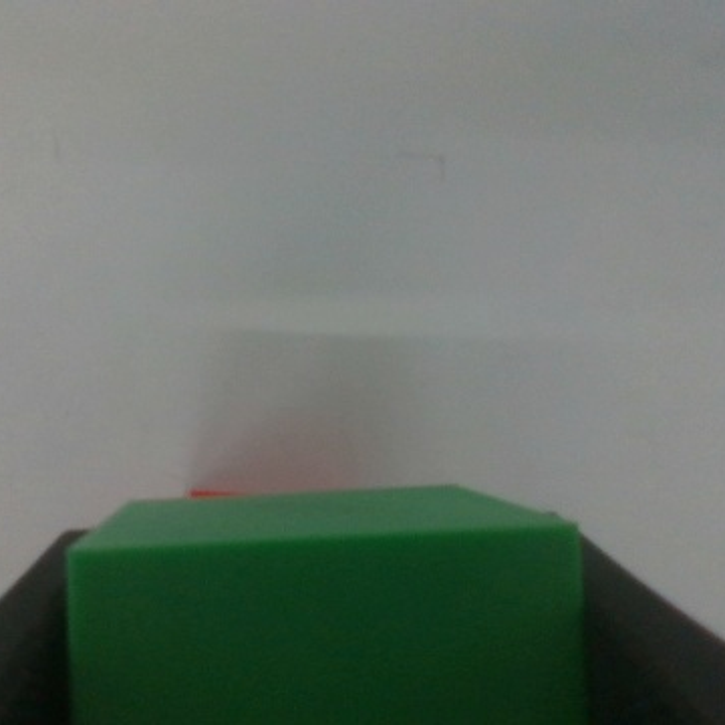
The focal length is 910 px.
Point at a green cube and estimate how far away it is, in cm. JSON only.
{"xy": [359, 607], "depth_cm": 10.5}
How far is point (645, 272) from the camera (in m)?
0.279
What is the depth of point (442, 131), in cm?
27.7
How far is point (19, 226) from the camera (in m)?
0.255
